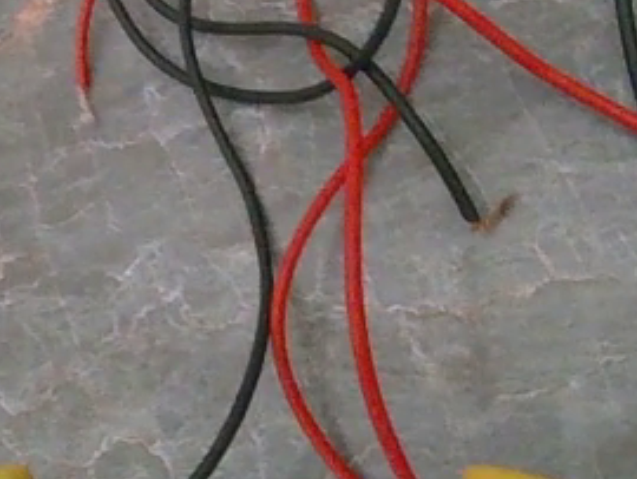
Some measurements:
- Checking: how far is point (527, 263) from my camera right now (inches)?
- 8 inches or so.
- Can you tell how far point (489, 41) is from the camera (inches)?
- Close to 8 inches.
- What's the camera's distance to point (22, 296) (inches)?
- The camera is 10 inches from point (22, 296).
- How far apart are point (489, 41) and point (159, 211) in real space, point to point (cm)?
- About 9 centimetres apart.
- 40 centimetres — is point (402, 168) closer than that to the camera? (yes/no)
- yes
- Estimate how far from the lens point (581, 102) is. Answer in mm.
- 195 millimetres.
